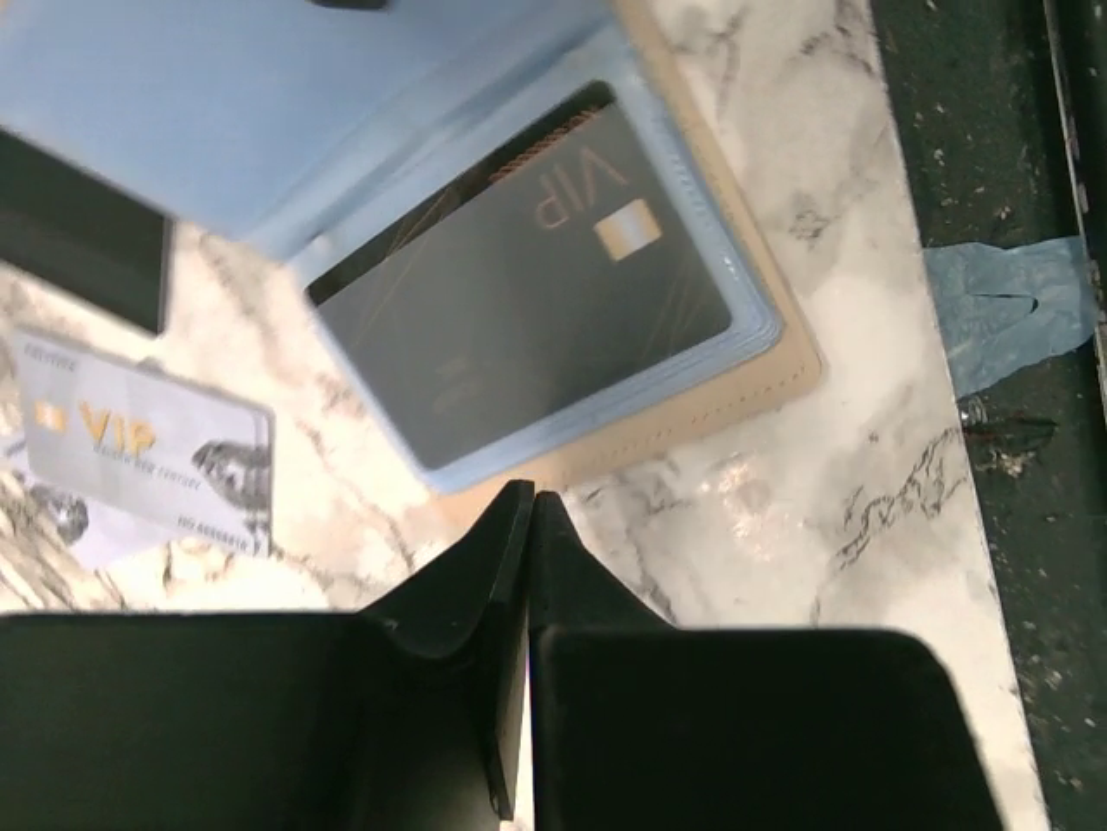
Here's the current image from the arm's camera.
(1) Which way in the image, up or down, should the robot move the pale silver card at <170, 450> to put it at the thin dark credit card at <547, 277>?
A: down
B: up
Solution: B
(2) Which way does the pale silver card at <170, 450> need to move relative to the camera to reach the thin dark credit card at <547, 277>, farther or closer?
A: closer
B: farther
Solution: A
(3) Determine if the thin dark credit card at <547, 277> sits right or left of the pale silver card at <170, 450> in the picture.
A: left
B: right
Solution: B
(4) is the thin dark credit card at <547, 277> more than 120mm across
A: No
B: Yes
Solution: A
